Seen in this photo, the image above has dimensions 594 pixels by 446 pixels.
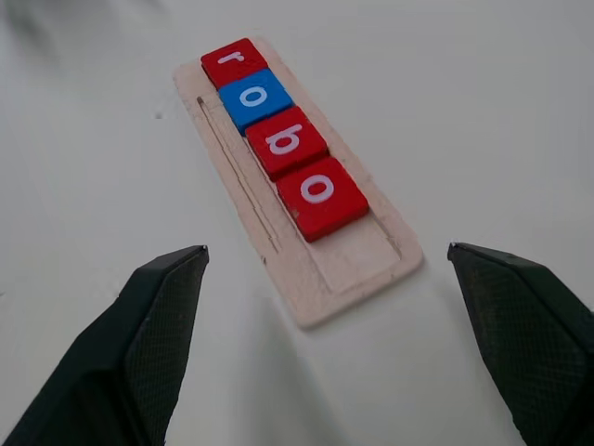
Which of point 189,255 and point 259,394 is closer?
point 189,255

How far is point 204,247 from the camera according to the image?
103 mm

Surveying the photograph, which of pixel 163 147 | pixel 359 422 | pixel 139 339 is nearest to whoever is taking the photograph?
pixel 139 339

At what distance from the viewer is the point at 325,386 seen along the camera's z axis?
12.6cm

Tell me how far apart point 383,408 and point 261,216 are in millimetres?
86

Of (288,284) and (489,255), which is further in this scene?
(288,284)

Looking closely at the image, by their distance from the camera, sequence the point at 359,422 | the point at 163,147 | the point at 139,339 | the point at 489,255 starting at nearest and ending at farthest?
1. the point at 139,339
2. the point at 489,255
3. the point at 359,422
4. the point at 163,147

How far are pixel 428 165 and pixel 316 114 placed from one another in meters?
0.060

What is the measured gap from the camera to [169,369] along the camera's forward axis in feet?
0.238

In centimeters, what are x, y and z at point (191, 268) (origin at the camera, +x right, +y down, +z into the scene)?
(-2.5, 1.1, 9.0)

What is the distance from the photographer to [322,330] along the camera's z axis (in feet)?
0.446

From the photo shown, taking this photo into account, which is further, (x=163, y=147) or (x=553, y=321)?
(x=163, y=147)

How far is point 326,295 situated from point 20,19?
0.283m

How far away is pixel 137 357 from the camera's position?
6.0cm

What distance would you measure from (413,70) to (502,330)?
0.508ft

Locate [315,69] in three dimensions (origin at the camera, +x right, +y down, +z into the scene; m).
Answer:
(0.012, -0.083, 0.199)

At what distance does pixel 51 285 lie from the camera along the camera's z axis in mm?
158

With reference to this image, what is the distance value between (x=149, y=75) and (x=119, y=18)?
6.8cm

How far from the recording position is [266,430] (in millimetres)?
122

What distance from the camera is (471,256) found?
0.093 metres

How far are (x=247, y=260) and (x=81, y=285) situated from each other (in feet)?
0.241

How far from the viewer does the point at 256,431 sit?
122mm

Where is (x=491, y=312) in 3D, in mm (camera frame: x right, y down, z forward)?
(45, 21, 83)
